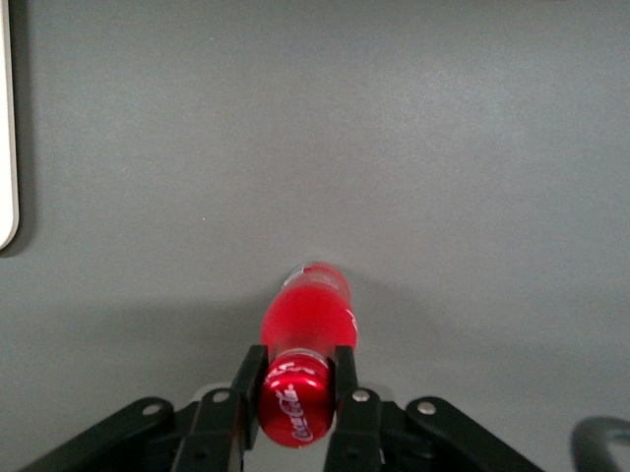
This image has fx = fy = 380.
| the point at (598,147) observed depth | 295mm. |
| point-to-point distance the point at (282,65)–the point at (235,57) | 37mm. |
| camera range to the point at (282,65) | 298mm. |
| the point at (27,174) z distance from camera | 309mm. |
